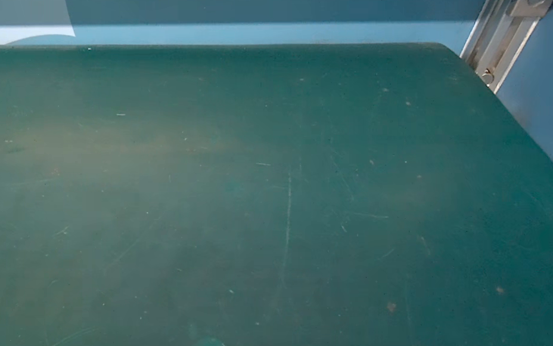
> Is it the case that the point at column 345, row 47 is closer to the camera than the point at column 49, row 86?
No
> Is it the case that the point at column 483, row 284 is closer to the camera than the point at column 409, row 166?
Yes
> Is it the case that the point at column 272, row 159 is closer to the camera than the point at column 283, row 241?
No
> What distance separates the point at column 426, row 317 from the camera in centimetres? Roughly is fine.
About 23 cm
